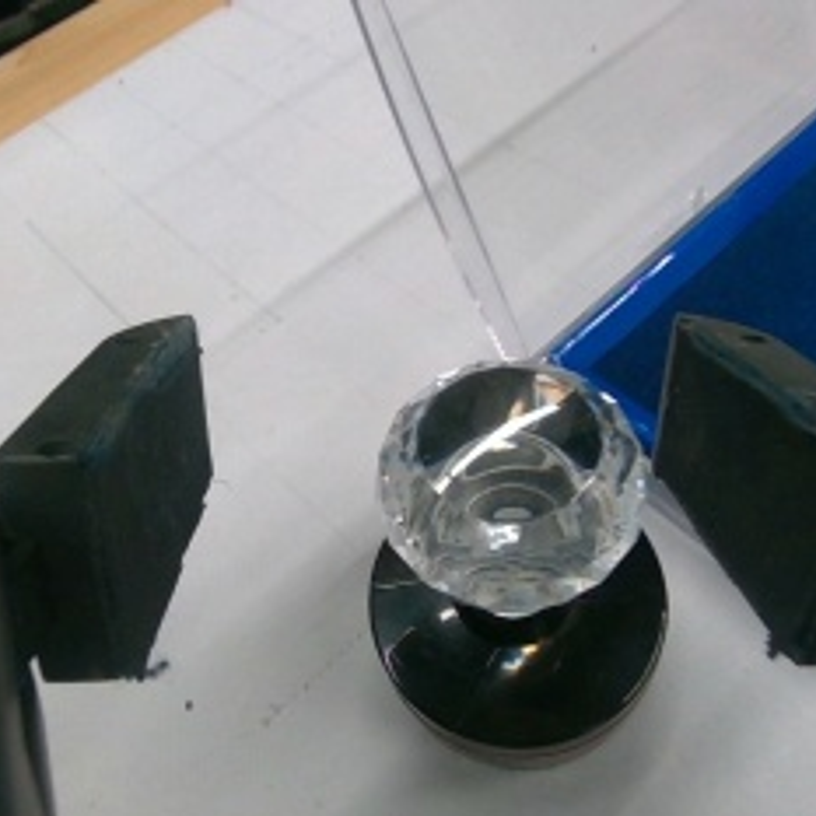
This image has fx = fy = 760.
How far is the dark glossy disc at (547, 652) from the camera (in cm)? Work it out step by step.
Actual span ≈ 4.6 cm
Endpoints: (384, 657), (660, 649)
Span in pixels = √((660 - 384)² + (657 - 649)²) = 276 px
Depth = focal length · actual span / span in pixels = 760 · 4.6 / 276 = 12.7 cm
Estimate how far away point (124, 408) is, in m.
0.08
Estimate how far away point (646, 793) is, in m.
0.13
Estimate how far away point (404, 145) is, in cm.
24.0
